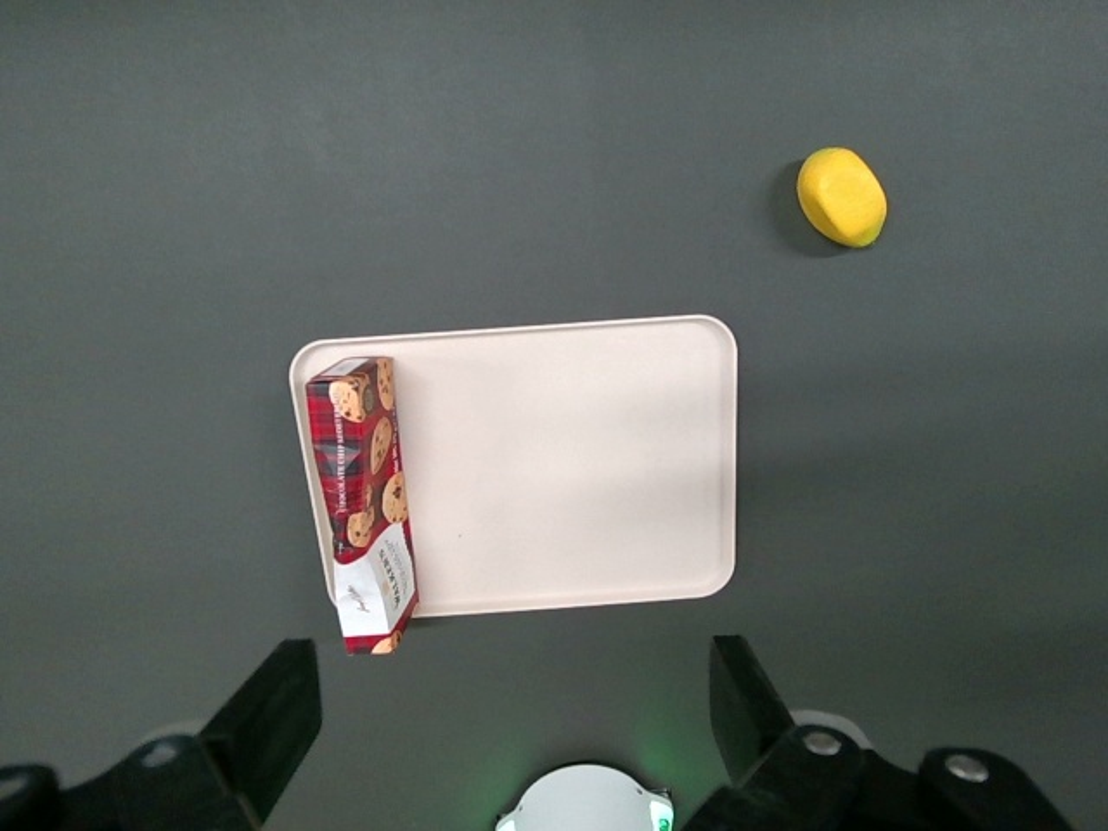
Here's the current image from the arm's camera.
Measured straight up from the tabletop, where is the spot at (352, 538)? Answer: About 9.0 cm
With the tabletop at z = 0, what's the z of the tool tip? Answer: About 42.0 cm
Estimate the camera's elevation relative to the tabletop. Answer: About 56.4 cm
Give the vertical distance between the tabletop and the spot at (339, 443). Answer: About 9.4 cm
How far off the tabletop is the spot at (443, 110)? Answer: About 0.0 cm
